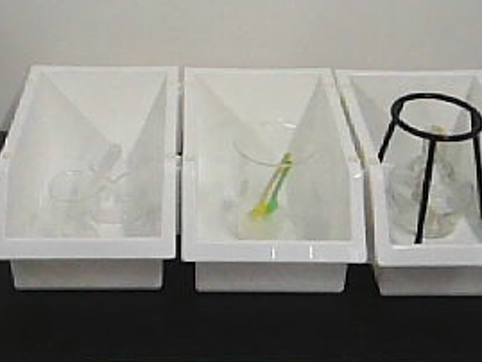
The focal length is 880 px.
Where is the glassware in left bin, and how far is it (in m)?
(88, 198), 0.879 m
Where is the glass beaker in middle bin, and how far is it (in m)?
(269, 196), 0.834 m
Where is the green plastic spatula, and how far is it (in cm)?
(273, 206), 84.7 cm
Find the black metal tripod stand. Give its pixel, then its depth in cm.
(396, 104), 91.0 cm
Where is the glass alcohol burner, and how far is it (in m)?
(407, 151), 0.939 m
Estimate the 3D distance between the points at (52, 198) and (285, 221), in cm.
23.6
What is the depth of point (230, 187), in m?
0.91
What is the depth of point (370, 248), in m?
0.74
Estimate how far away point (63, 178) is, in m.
0.93
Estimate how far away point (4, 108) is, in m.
1.00
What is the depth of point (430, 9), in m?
0.95
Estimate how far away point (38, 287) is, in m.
0.77
